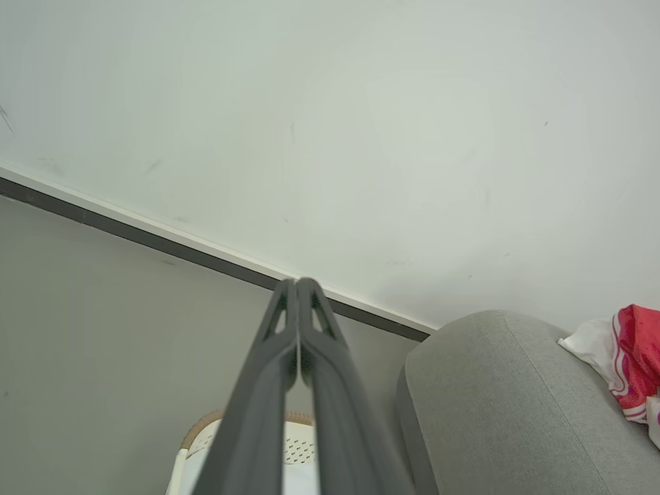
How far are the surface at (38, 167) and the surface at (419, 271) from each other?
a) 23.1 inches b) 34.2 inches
b
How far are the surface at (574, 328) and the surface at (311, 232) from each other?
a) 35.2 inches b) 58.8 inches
a
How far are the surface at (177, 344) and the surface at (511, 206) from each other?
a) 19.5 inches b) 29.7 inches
b
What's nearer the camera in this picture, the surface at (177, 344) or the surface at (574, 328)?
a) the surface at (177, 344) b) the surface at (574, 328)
a
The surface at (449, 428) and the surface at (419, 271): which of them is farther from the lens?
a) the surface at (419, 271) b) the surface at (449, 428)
a
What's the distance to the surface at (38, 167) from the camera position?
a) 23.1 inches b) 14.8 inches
a
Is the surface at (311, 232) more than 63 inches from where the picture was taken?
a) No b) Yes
a
